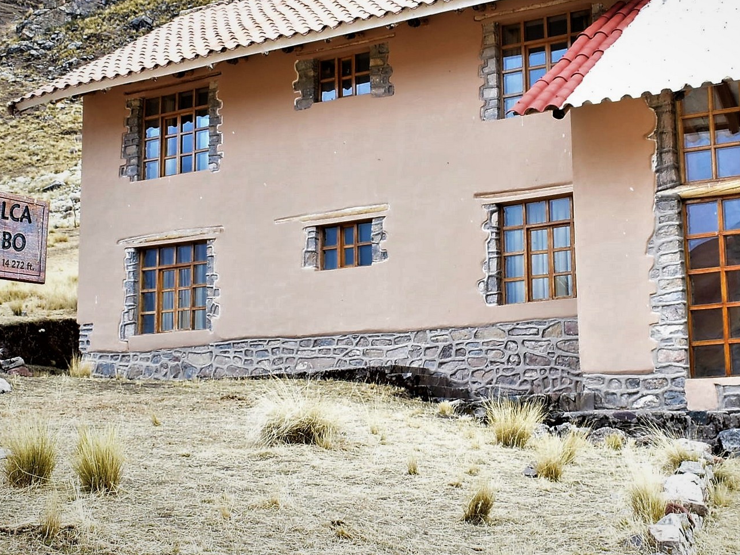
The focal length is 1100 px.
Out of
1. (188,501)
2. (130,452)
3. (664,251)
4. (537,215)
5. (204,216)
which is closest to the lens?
(188,501)

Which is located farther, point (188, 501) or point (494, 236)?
point (494, 236)

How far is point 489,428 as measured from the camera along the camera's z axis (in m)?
12.1

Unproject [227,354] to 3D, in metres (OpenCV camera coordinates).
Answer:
(-2.20, 1.19, 17.56)

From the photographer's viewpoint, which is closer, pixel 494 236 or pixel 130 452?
pixel 130 452

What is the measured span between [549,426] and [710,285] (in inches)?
96.6

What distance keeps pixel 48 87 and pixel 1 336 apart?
438 centimetres

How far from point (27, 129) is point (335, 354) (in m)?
31.3

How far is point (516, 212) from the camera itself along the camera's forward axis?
15.2m

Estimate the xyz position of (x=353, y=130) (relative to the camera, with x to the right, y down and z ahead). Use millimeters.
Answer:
(-240, -2232, 16723)

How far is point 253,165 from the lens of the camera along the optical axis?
17.7m

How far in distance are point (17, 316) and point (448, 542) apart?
52.6 ft

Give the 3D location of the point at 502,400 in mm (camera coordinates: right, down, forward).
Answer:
(1669, 1537, 13816)

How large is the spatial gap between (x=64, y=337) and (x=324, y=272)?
6.24 m

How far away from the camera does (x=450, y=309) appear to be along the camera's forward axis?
15486mm

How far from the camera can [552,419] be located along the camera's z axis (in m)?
12.7

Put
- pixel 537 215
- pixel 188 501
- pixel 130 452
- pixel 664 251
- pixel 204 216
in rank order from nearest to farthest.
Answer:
pixel 188 501 → pixel 130 452 → pixel 664 251 → pixel 537 215 → pixel 204 216

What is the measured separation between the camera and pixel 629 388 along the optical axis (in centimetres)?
1271

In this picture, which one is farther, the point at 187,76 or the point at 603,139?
the point at 187,76

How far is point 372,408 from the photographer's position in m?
13.6

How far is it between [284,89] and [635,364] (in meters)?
7.66

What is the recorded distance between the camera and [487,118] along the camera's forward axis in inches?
608

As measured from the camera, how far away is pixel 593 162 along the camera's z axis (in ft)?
43.6
